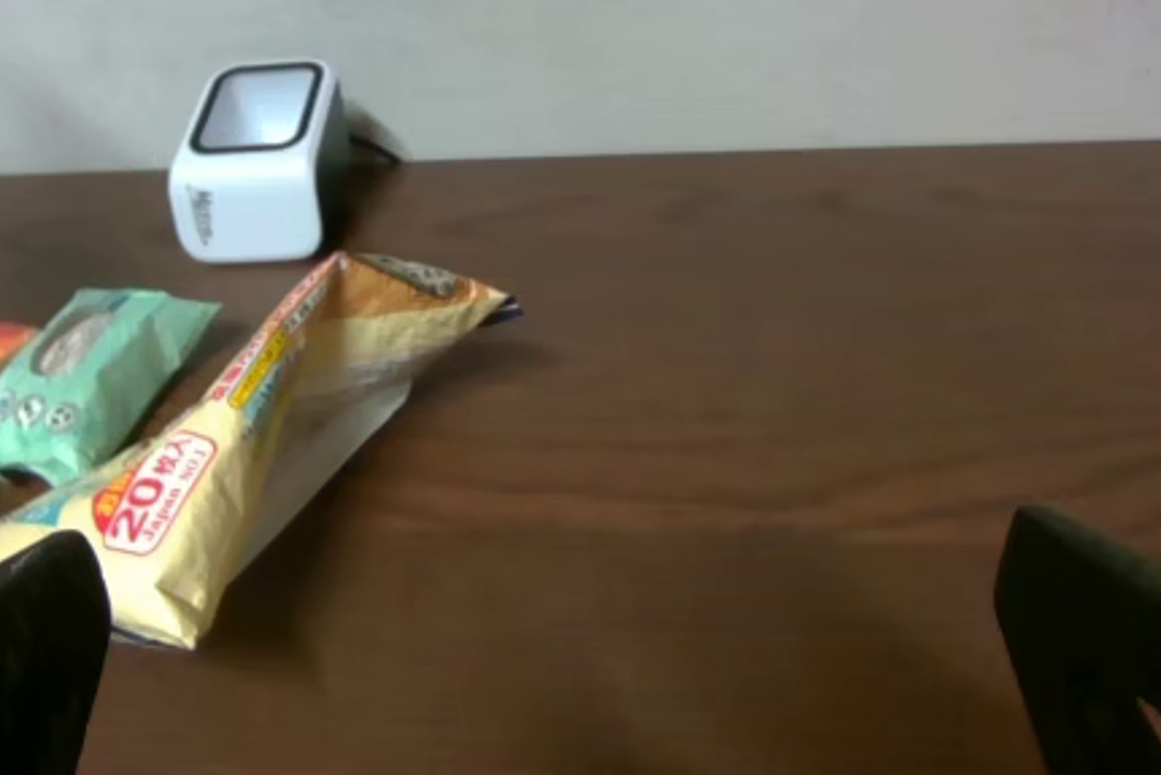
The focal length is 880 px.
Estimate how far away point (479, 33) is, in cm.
58.5
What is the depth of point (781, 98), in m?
0.585
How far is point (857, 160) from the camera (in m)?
0.570
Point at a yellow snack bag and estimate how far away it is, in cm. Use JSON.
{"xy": [311, 387], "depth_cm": 31.9}
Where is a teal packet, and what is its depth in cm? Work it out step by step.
Pixel: (47, 422)
Opposite edges: (3, 469), (169, 295)
Size in pixels = sqrt((169 - 3)^2 + (469 - 295)^2) = 240 px
Physical size: about 10.3 cm
Depth = focal length * physical size / size in pixels = 880 * 10.3 / 240 = 37.8 cm
